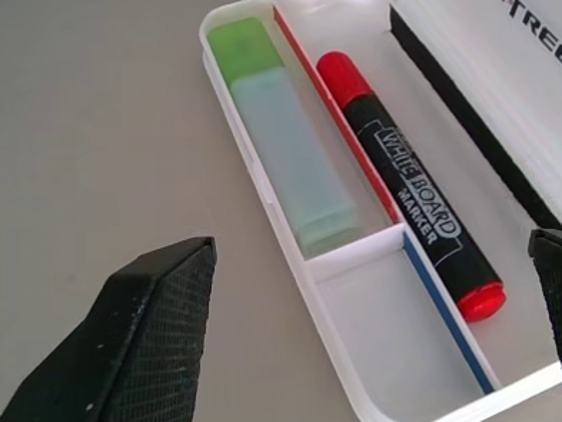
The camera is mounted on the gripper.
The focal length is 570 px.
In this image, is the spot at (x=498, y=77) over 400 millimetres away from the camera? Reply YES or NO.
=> NO
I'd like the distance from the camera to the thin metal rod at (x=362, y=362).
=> The camera can't see the thin metal rod from here.
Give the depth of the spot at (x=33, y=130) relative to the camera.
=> 257 millimetres
